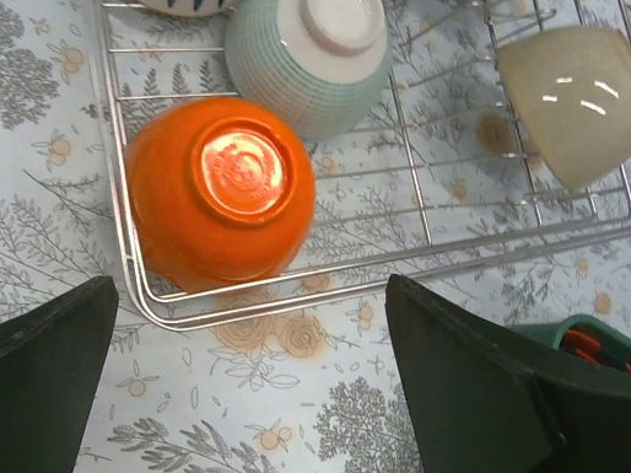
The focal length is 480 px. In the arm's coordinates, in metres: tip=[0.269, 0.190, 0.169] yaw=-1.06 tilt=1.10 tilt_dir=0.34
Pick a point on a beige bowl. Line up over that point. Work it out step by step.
Beige bowl: at (575, 79)
Going straight down, the gripper lands at: (189, 301)
Gap right in the picture ≈ 0.218 m
Gap up in the picture ≈ 0.131 m
Picture right, in the arm's axes = (cos(yaw), sin(yaw)) = (cos(-1.06), sin(-1.06)) = (0.489, -0.872)
Picture up, in the arm's axes = (-sin(yaw), cos(yaw)) = (0.872, 0.489)
Move = gap right × picture right + gap up × picture up = 0.218 × (0.489, -0.872) + 0.131 × (0.872, 0.489) = (0.221, -0.126) m
New position = tip + move = (0.269, 0.190) + (0.221, -0.126) = (0.490, 0.064) m
Distance to move = √(0.221² + (-0.126)²) = 0.254 m
Lined up before moving (within 0.02 m)? 0.254 ≥ 0.02, so no
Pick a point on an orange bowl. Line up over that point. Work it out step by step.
Orange bowl: at (220, 176)
Going straight down, the gripper lands at: (189, 301)
Gap right in the picture ≈ 0.008 m
Gap up in the picture ≈ 0.057 m
Picture right, in the arm's axes = (cos(yaw), sin(yaw)) = (cos(-1.06), sin(-1.06)) = (0.489, -0.872)
Picture up, in the arm's axes = (-sin(yaw), cos(yaw)) = (0.872, 0.489)
Move = gap right × picture right + gap up × picture up = 0.008 × (0.489, -0.872) + 0.057 × (0.872, 0.489) = (0.054, 0.021) m
New position = tip + move = (0.269, 0.190) + (0.054, 0.021) = (0.323, 0.211) m
Distance to move = √(0.054² + 0.021²) = 0.058 m
Lined up before moving (within 0.02 m)? 0.058 ≥ 0.02, so no
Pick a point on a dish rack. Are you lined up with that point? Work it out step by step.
Dish rack: at (408, 204)
Going straight down, the gripper lands at: (189, 301)
Gap right in the picture ≈ 0.172 m
Gap up in the picture ≈ 0.076 m
Picture right, in the arm's axes = (cos(yaw), sin(yaw)) = (cos(-1.06), sin(-1.06)) = (0.489, -0.872)
Picture up, in the arm's axes = (-sin(yaw), cos(yaw)) = (0.872, 0.489)
Move = gap right × picture right + gap up × picture up = 0.172 × (0.489, -0.872) + 0.076 × (0.872, 0.489) = (0.150, -0.113) m
New position = tip + move = (0.269, 0.190) + (0.150, -0.113) = (0.419, 0.077) m
Distance to move = √(0.150² + (-0.113)²) = 0.188 m
Lined up (within 0.02 m)? 0.188 ≥ 0.02, so no
